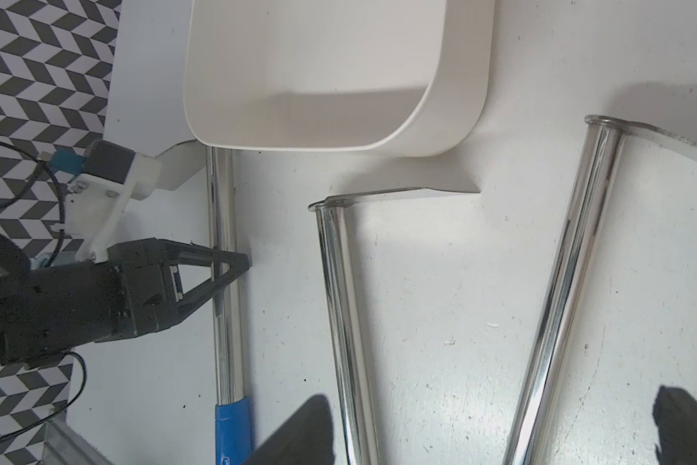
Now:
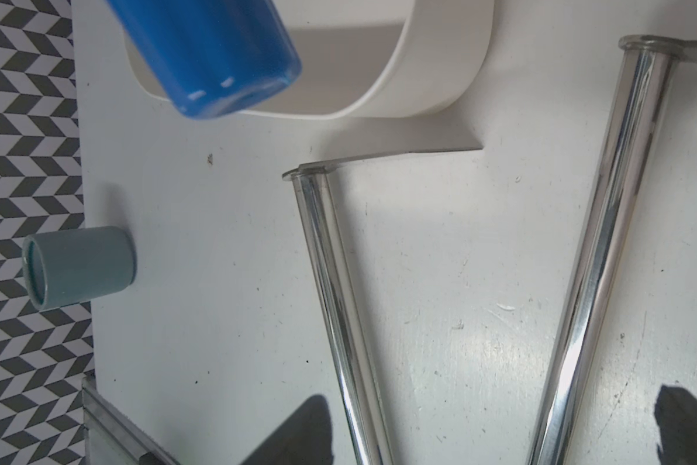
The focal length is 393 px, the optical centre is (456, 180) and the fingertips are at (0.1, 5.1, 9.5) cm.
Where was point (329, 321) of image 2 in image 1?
[335, 336]
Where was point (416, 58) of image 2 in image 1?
[431, 112]
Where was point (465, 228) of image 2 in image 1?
[461, 257]
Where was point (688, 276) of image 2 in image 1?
[635, 297]
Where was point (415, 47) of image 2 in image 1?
[432, 103]
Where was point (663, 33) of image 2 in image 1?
[614, 115]
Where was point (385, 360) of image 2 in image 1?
[381, 376]
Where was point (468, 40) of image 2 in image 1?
[467, 105]
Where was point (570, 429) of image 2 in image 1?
[541, 429]
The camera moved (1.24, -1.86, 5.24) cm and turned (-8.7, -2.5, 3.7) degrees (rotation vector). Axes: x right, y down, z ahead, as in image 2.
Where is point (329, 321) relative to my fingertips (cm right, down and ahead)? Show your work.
Same point in image 1: (335, 336)
Lens distortion: small
Without the rotation = (335, 336) rotated by (8.7, 2.5, -3.7) degrees = (367, 275)
Disparity in y = 275 − 321 = -46 px
Pixels from centre = 275 − 180 = 95 px
Depth = (focal length × move down − pixels from centre × move ahead) / disparity = (393 × (-1.86) − 95 × 5.24) / (-46) = (-730.98 − 497.8) / (-46) = -1228.78 / (-46) = 26.7 cm
Right of the camera ≈ -8.7 cm
Down from the camera ≈ 8.9 cm
From the fingertips = (right, down, depth) − fingertips = (-8.7, 8.9, 26.7) − (0.1, 5.1, 9.5) = (-8.8, 3.8, 17.2) cm
If I closed now, would that point be between the fingertips? no
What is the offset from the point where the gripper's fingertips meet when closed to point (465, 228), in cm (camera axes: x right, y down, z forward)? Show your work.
Same point in image 1: (461, 257)
Lens distortion: small, but non-square pixels can throw off triangulation
Estimated depth ≈ 22.6 cm
Right of the camera ≈ 0.5 cm
Down from the camera ≈ 2.5 cm
From the fingertips = (right, down, depth) − fingertips = (0.5, 2.5, 22.6) − (0.1, 5.1, 9.5) = (0.4, -2.6, 13.1) cm
If I closed now, would that point be between the fingertips? no
